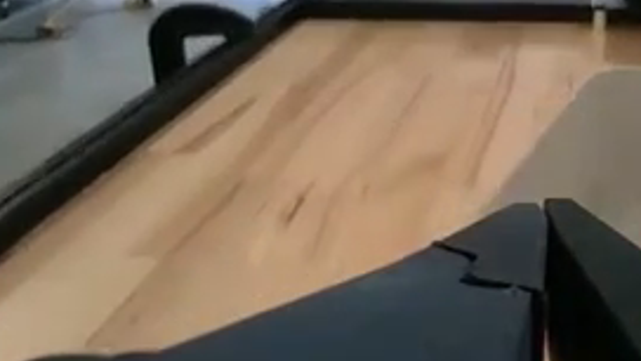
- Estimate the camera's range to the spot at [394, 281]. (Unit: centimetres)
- 7.7 centimetres
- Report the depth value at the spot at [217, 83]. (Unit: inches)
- 26.2 inches
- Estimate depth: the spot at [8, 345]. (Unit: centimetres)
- 39.8 centimetres
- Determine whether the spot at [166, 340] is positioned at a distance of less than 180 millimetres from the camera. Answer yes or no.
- no
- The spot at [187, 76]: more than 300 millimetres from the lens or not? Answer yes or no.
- yes
